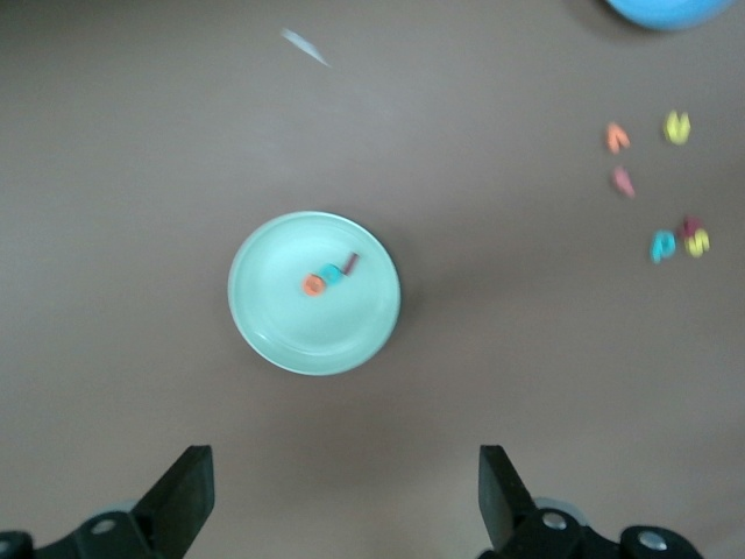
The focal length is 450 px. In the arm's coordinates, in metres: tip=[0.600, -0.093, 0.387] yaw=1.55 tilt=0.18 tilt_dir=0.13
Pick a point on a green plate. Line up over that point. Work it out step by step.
Green plate: at (274, 331)
Where the gripper would land: (357, 252)
Gap right in the picture ≈ -0.104 m
Gap up in the picture ≈ -0.094 m
Picture right, in the arm's axes = (cos(yaw), sin(yaw)) = (cos(1.55), sin(1.55)) = (0.021, 1.000)
Picture up, in the arm's axes = (-sin(yaw), cos(yaw)) = (-1.000, 0.021)
Move = gap right · picture right + gap up · picture up = -0.104 · (0.021, 1.000) + (-0.094) · (-1.000, 0.021) = (0.092, -0.106) m
New position = tip + move = (0.600, -0.093) + (0.092, -0.106) = (0.692, -0.199) m
Distance to move = √(0.092² + (-0.106)²) = 0.140 m
Already lined up (within 0.02 m)? 0.140 ≥ 0.02, so no
